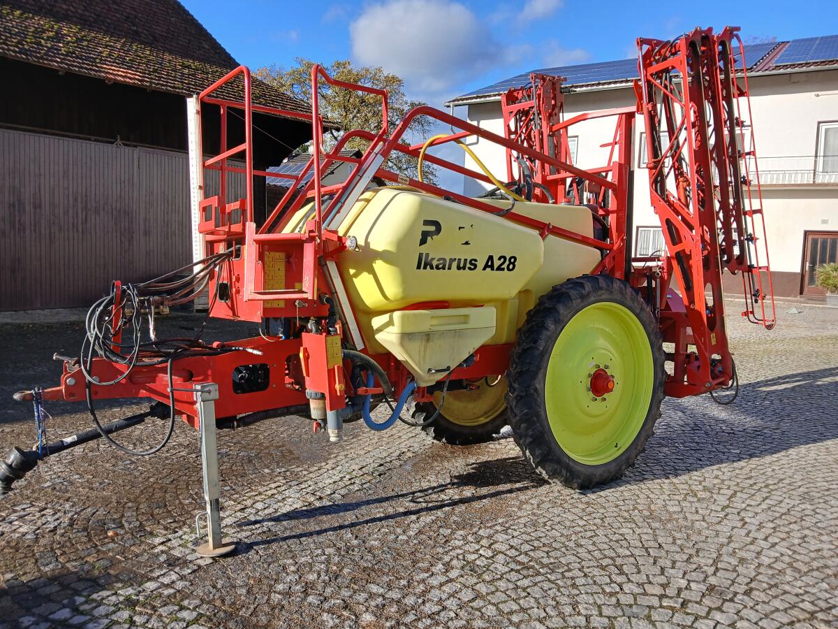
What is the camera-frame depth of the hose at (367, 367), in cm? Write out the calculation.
Edges: (342, 349), (392, 393)
Actual size across the view ≈ 43.3 cm
Size in pixels = √((392 − 342)² + (393 − 349)²) = 67 px
Focal length ≈ 630 px
Depth = focal length × actual size / size in pixels = 630 × 43.3 / 67 = 407.1 cm
